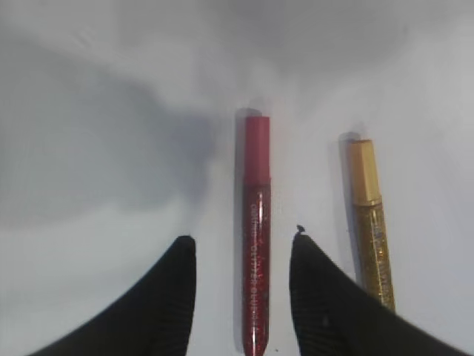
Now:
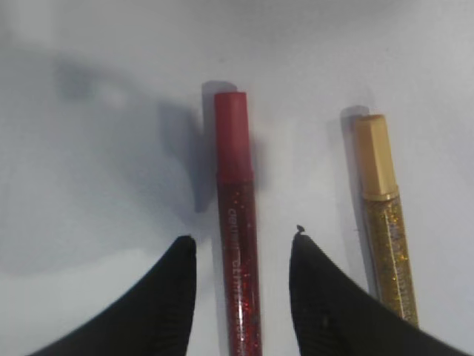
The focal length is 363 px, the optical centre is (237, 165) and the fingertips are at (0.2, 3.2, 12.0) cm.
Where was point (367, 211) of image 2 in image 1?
[356, 213]
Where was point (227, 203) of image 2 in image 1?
[250, 200]
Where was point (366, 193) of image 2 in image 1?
[356, 200]
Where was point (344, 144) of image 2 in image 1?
[340, 160]
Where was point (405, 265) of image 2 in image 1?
[385, 259]
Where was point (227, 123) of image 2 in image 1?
[255, 139]
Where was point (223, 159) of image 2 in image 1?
[249, 167]
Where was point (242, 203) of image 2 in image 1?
[261, 201]
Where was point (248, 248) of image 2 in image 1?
[264, 237]
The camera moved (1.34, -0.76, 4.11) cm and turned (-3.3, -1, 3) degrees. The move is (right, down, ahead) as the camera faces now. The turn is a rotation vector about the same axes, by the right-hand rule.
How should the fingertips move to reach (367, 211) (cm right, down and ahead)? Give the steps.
Match in image 1: (356, 213)
Lens distortion: small
Without the rotation = (356, 213) rotated by (3.3, 1, -3) degrees = (364, 186)
Disparity in y = 186 - 211 = -25 px
Pixels from centre = 186 - 165 = 21 px
Depth = (focal length × move down - pixels from centre × move ahead) / disparity = (363 × (-0.76) - 21 × 4.11) / (-25) = (-275.88 - 86.31) / (-25) = -362.19 / (-25) = 14.5 cm
Right of the camera = (x - centre x) × depth / focal length = (367 - 237) × 14.5 / 363 = 5.2 cm
Down from the camera = (y - centre y) × depth / focal length = (211 - 165) × 14.5 / 363 = 1.8 cm
From the fingertips = (right, down, depth) - fingertips = (5.2, 1.8, 14.5) - (0.2, 3.2, 12.0) = (5.0, -1.4, 2.5) cm
Between the fingers? no
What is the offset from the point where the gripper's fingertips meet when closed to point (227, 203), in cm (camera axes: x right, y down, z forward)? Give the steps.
Match in image 1: (250, 200)
Lens distortion: small
Without the rotation = (250, 200) rotated by (3.3, 1, -3) degrees = (258, 178)
Disparity in x = 258 - 227 = 31 px
Pixels from centre = 258 - 237 = 21 px
Depth = (focal length × move right - pixels from centre × move ahead) / disparity = (363 × 1.34 - 21 × 4.11) / 31 = (486.42 - 86.31) / 31 = 400.11 / 31 = 12.9 cm
Right of the camera = (x - centre x) × depth / focal length = (227 - 237) × 12.9 / 363 = -0.4 cm
Down from the camera = (y - centre y) × depth / focal length = (203 - 165) × 12.9 / 363 = 1.4 cm
From the fingertips = (right, down, depth) - fingertips = (-0.4, 1.4, 12.9) - (0.2, 3.2, 12.0) = (-0.6, -1.8, 0.9) cm
Between the fingers? maybe
